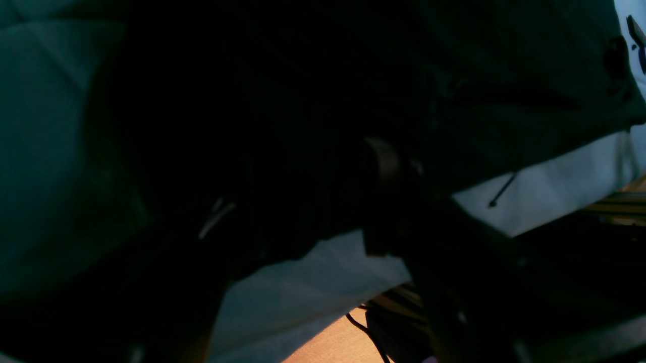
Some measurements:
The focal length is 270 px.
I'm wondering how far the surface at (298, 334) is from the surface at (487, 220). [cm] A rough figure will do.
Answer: 19 cm
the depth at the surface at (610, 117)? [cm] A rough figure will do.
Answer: 35 cm
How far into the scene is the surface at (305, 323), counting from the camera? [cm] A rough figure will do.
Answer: 18 cm
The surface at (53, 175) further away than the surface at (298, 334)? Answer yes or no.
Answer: no
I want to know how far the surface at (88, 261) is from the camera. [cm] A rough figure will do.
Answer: 12 cm
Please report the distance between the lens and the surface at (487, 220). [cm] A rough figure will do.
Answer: 25 cm
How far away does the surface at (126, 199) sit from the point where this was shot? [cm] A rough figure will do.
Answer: 13 cm
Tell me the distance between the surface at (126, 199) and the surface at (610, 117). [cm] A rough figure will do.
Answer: 52 cm
